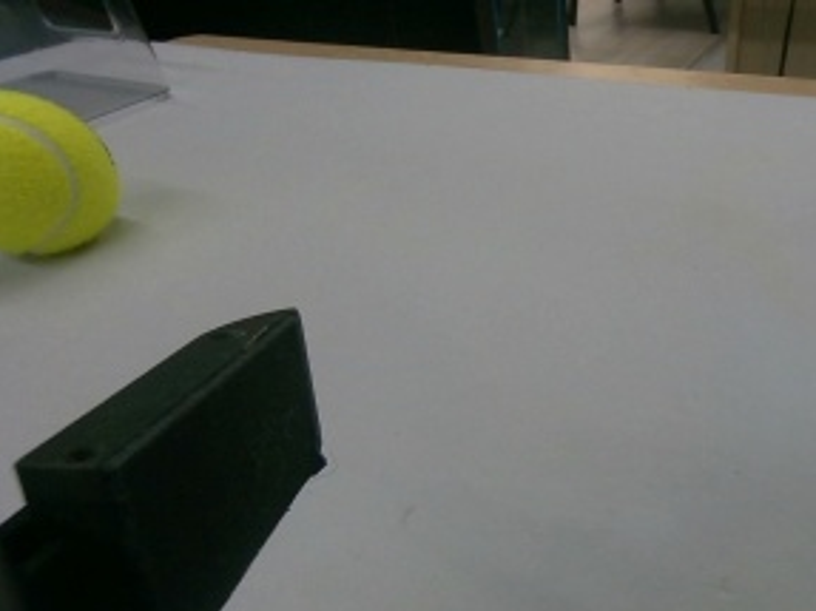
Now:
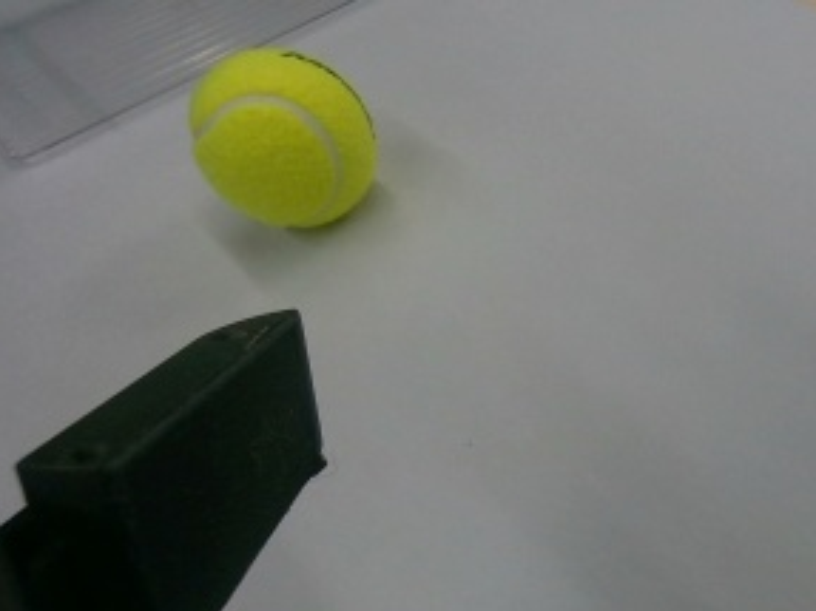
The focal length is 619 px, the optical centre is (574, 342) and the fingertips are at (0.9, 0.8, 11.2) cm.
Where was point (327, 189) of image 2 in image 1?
[63, 198]
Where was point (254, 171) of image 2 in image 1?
out of view
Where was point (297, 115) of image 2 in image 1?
[21, 129]
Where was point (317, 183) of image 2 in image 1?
[50, 191]
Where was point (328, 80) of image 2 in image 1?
[54, 109]
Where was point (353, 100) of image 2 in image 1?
[86, 128]
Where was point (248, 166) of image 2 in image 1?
out of view
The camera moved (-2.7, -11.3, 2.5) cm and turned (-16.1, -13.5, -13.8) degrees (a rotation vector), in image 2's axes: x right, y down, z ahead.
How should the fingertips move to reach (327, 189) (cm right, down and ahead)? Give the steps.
Match in image 1: (63, 198)
Lens distortion: small
Without the rotation = (63, 198) rotated by (16.1, 13.5, 13.8) degrees = (289, -69)
Parallax in y = -69 - 189 = -258 px
Pixels from centre = -69 - 342 = -411 px
Depth = (focal length × move down - pixels from centre × move ahead) / parallax = (619 × (-11.3) - (-411) × 2.5) / (-258) = (-6994.7 - (-1027.5)) / (-258) = -5967.2 / (-258) = 23.1 cm
Right of the camera = (x - centre x) × depth / focal length = (327 - 574) × 23.1 / 619 = -9.2 cm
Down from the camera = (y - centre y) × depth / focal length = (189 - 342) × 23.1 / 619 = -5.7 cm
From the fingertips = (right, down, depth) - fingertips = (-9.2, -5.7, 23.1) - (0.9, 0.8, 11.2) = (-10.1, -6.5, 11.9) cm
Between the fingers? no
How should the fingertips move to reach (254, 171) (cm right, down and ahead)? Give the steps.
Match in image 1: out of view, so can't triangulate
Depth by eye ≈ 21.6 cm
Right of the camera = (x - centre x) × depth / focal length = (254 - 574) × 21.6 / 619 = -11.2 cm
Down from the camera = (y - centre y) × depth / focal length = (171 - 342) × 21.6 / 619 = -6.0 cm
From the fingertips = (right, down, depth) - fingertips = (-11.2, -6.0, 21.6) - (0.9, 0.8, 11.2) = (-12.1, -6.8, 10.4) cm
Between the fingers? no
